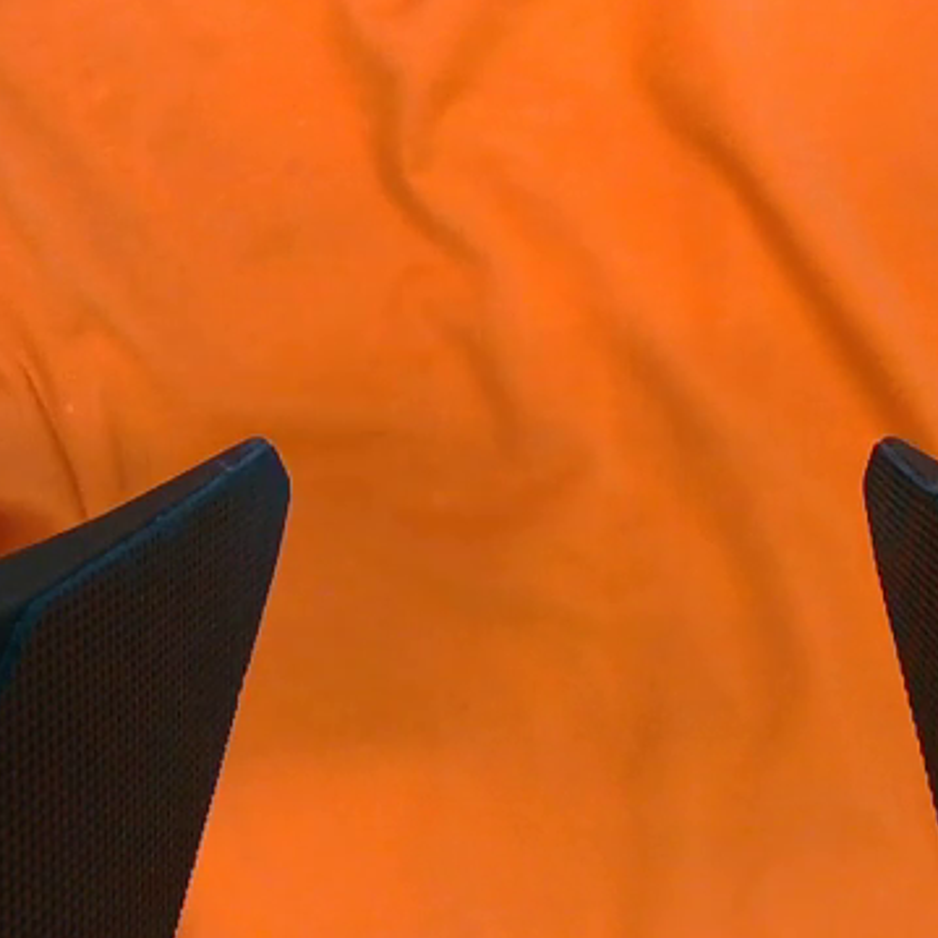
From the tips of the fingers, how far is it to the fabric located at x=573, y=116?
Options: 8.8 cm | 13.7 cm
13.7 cm
